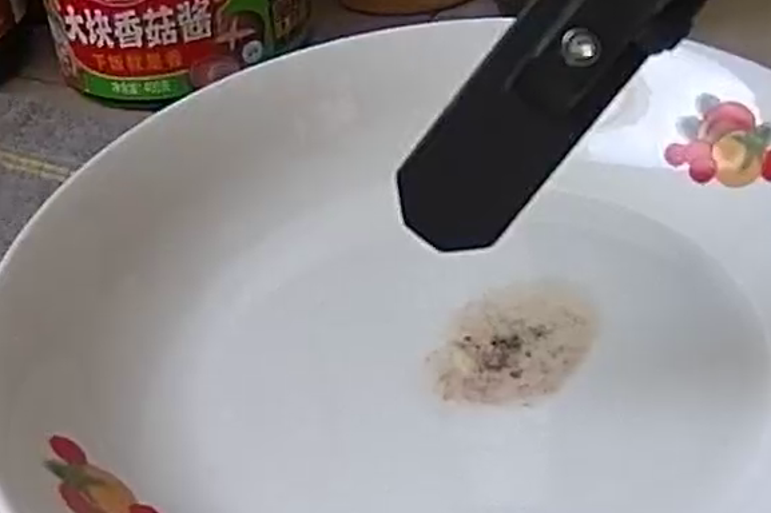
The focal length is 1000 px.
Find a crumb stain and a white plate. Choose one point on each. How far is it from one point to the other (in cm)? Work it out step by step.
Crumb stain: pixel (516, 344), depth ≈ 19.5 cm
White plate: pixel (219, 319), depth ≈ 19.4 cm
Offset across the image ≈ 5.9 cm
Depth offset = 19.5 − 19.4 = 0.1 cm
Total distance = √(offset across the image² + depth offset²) = √(5.9² + 0.1²) = 5.9 cm
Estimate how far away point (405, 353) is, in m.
0.193
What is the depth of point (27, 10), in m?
0.357
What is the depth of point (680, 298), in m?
0.195
